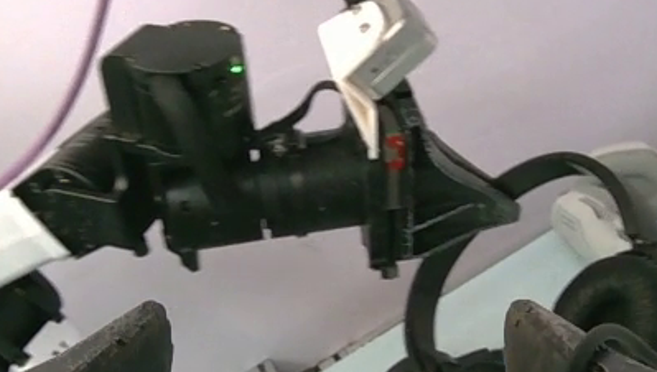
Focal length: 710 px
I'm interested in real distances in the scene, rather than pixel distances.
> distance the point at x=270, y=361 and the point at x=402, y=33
69.6 cm
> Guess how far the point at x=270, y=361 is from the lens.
94.1 cm
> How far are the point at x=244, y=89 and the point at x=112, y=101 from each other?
6.9 cm
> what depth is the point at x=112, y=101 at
36.1 cm
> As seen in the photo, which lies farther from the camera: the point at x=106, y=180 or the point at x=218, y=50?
the point at x=106, y=180
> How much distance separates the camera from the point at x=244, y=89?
35.0 cm
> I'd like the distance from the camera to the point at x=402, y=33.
32.4 cm
